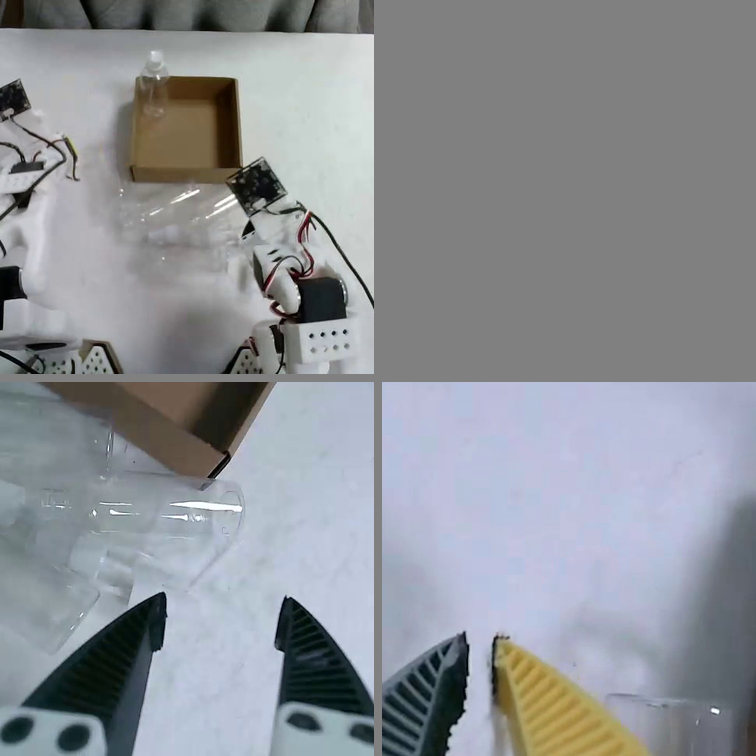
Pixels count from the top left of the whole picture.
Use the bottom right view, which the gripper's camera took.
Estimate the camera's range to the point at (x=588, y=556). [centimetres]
Close to 18.0 cm.
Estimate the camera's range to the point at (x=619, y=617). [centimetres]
Close to 17.9 cm.
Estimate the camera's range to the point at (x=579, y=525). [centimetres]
Close to 18.2 cm.
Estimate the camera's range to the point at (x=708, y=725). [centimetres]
Close to 17.9 cm.
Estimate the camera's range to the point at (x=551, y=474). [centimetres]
Close to 18.4 cm.
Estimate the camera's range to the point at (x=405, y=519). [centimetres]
Close to 16.4 cm.
